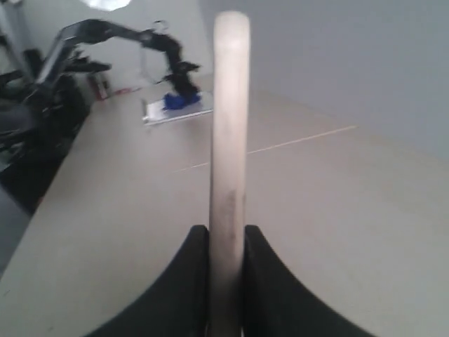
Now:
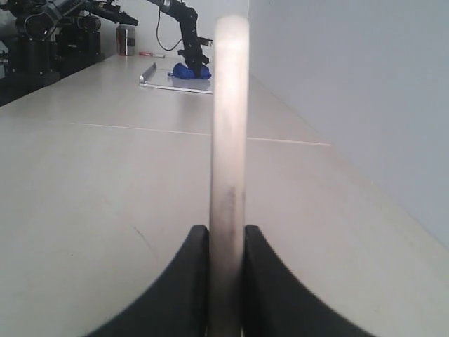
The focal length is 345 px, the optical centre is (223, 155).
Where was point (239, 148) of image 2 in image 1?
moved
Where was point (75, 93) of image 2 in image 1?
[98, 155]
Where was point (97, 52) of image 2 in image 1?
[82, 105]
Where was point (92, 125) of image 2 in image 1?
[141, 181]
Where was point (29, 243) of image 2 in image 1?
hidden
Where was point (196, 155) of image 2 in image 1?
[254, 178]
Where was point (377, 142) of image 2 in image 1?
[409, 113]
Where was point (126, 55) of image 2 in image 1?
[105, 98]
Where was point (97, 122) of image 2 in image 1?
[144, 176]
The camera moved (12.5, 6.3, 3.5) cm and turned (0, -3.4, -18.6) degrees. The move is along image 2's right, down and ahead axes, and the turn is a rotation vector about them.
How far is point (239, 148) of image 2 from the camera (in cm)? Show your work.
Same point in image 1: it moved, so can't triangulate
Depth ~ 9.2 cm
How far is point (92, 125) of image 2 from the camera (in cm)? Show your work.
Same point in image 1: (141, 181)
Lens distortion: small
With the camera's turn undone = (141, 181) rotated by (0, 3.4, 18.6) degrees = (158, 157)
Shift in x = 158 - 92 = 66 px
Pixels from centre = 158 - 223 = -65 px
Depth = (focal length * move right - pixels from centre * move ahead) / shift = (345 * 12.5 - (-65) * 3.5) / 66 = (4312.5 - (-227.5)) / 66 = 4540 / 66 = 68.8 cm
